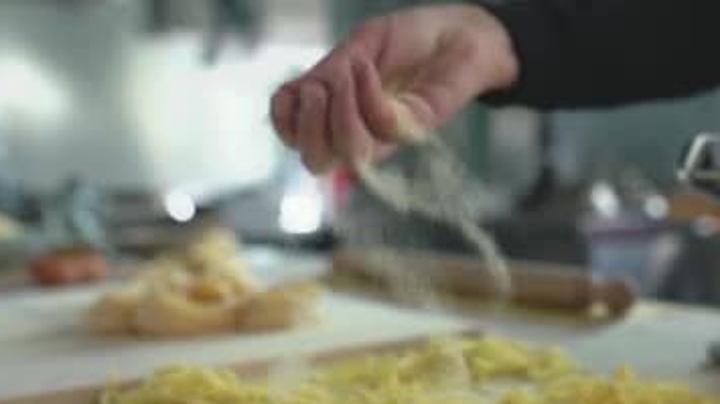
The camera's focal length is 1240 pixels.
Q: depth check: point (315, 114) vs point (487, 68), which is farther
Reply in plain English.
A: Farther: point (487, 68)
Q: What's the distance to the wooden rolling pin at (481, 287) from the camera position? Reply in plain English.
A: It's roughly 1.113 metres from the lens.
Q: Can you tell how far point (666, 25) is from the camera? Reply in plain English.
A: Approximately 0.818 metres.
